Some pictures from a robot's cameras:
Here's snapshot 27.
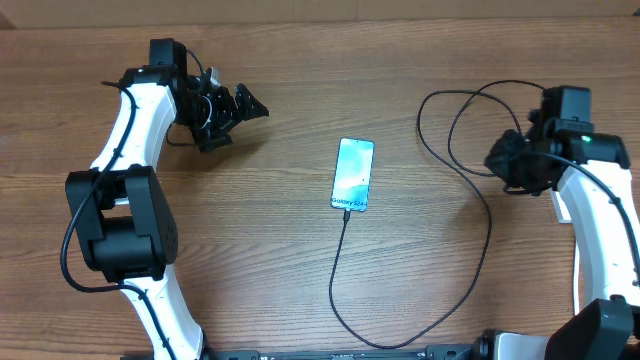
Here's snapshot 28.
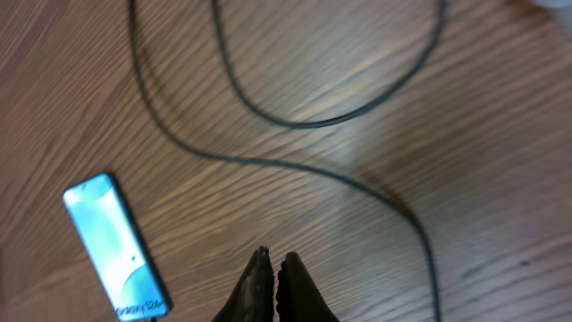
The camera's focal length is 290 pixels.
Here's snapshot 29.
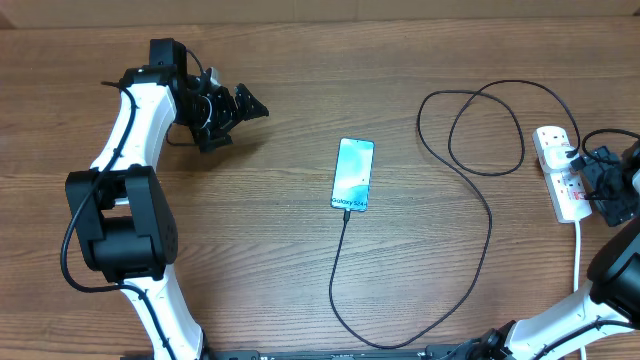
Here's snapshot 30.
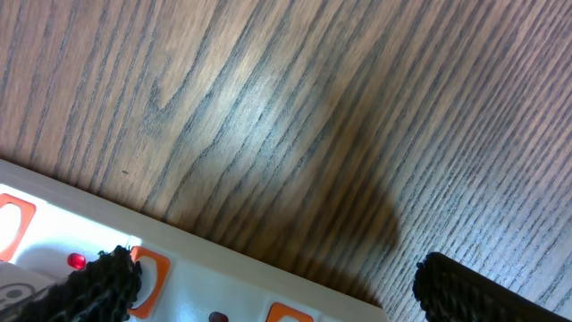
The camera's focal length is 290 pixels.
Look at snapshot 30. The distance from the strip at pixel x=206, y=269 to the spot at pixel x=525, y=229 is 11.6 centimetres.
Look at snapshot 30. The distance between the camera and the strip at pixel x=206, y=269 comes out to 10.2 centimetres.
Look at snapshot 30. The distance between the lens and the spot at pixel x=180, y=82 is 11.1 centimetres.
